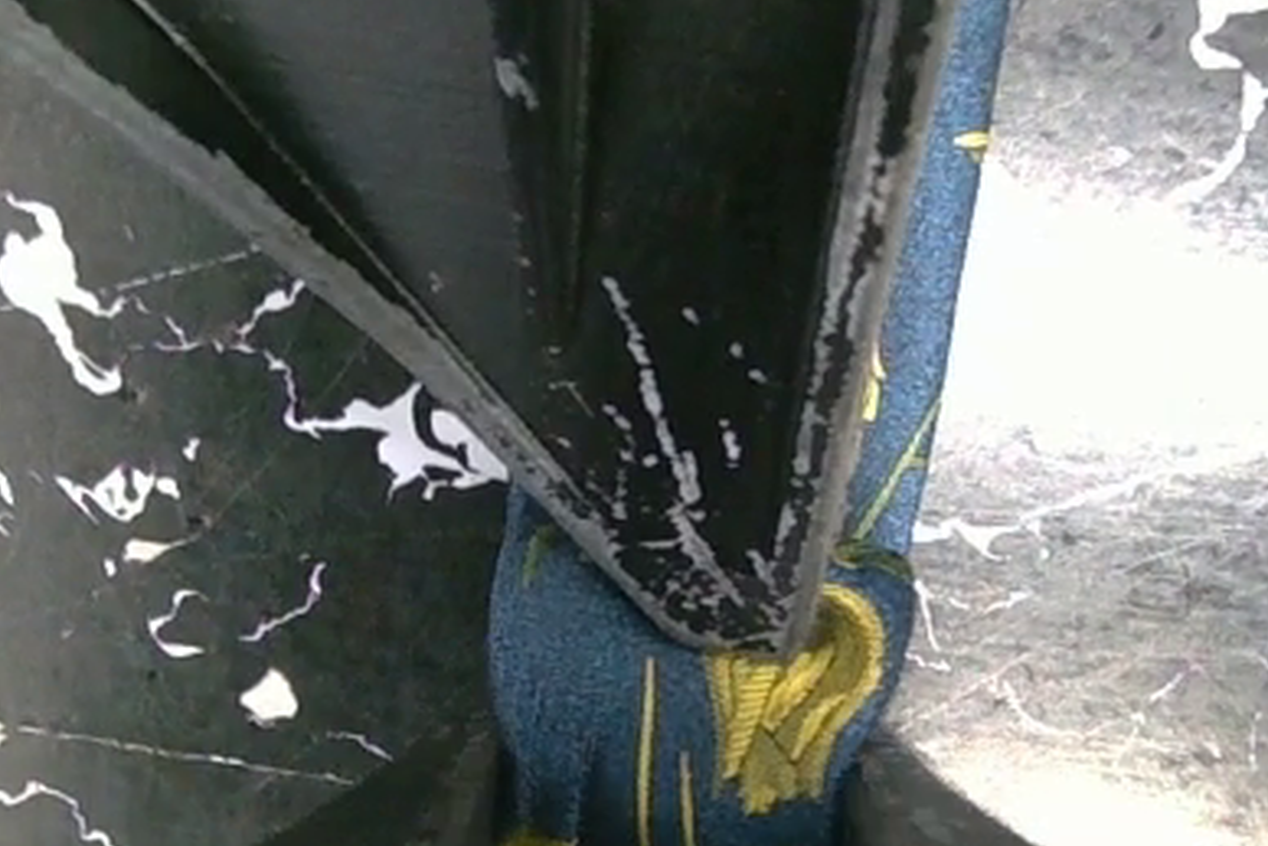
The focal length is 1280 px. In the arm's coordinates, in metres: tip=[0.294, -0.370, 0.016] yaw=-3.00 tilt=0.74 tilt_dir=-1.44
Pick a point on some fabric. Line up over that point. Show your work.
Fabric: pixel (674, 788)
Spot straight below the gripper: (681, 706)
Error right in the picture ≈ -0.001 m
Error up in the picture ≈ 0.000 m
Picture right, in the arm's axes = (cos(yaw), sin(yaw)) = (cos(-3.00), sin(-3.00)) = (-0.990, -0.141)
Picture up, in the arm's axes = (-sin(yaw), cos(yaw)) = (0.141, -0.990)
Move = error right × picture right + error up × picture up = -0.001 × (-0.990, -0.141) + 0.000 × (0.141, -0.990) = (0.001, 0.000) m
Goal = tip + move = (0.294, -0.370) + (0.001, 0.000) = (0.295, -0.370) m
Length of the move = √(0.001² + 0.000²) = 0.001 m
Already lined up (within 0.02 m)? 0.001 < 0.02, so yes
